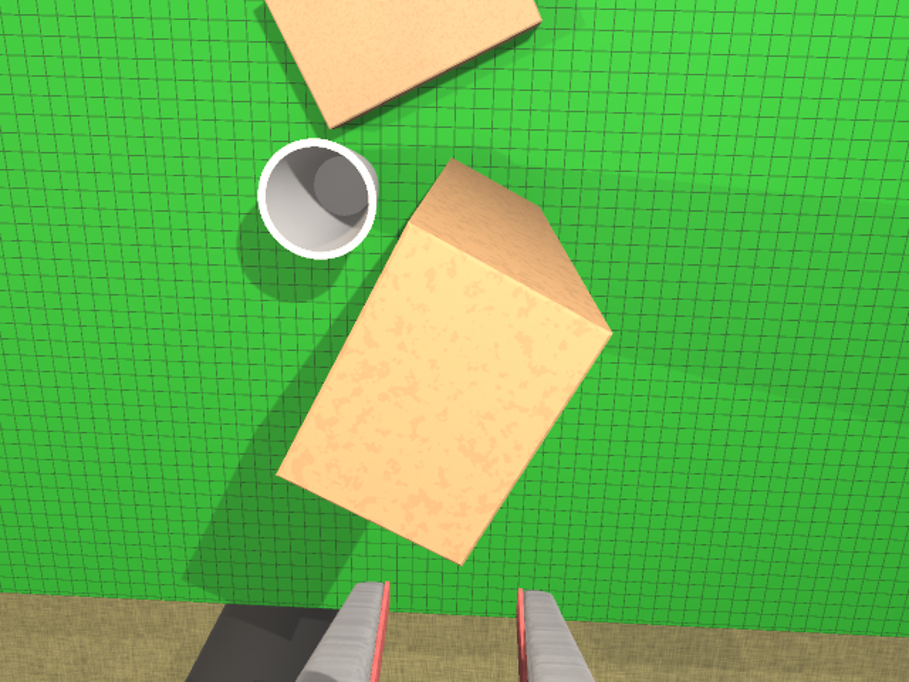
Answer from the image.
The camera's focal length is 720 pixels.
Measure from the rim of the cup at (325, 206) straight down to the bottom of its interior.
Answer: 59 millimetres
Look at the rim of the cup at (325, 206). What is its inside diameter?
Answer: 44 millimetres
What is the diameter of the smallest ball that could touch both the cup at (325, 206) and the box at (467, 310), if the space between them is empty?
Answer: 16 millimetres
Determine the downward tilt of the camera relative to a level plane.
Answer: 72 deg
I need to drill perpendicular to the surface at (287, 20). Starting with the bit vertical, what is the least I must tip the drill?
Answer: 0 deg
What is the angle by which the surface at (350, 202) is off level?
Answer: 0 deg
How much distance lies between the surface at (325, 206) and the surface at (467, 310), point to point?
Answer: 226 millimetres
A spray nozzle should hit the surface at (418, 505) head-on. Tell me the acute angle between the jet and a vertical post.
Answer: 0 deg
